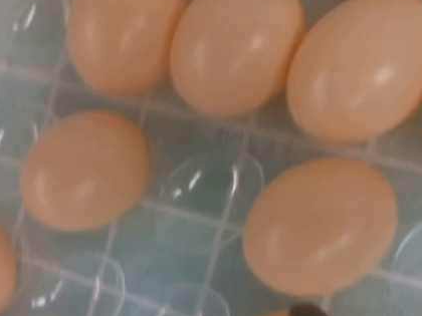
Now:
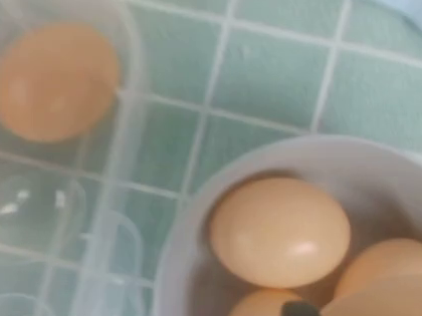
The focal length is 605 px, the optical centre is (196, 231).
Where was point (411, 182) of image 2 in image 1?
out of view
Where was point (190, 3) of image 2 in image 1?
out of view
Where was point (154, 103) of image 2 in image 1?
out of view
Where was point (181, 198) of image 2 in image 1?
out of view
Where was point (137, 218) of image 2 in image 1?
out of view
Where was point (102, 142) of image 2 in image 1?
out of view
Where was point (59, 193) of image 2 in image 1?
out of view
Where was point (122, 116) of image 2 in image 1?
out of view
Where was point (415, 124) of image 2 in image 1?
out of view
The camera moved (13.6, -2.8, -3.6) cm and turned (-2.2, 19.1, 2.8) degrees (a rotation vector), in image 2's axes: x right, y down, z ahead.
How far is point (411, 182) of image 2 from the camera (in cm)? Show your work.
Match in image 1: out of view, so can't triangulate
Depth ≈ 22.4 cm
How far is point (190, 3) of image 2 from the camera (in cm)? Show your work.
Match in image 1: out of view, so can't triangulate
Depth ≈ 27.2 cm
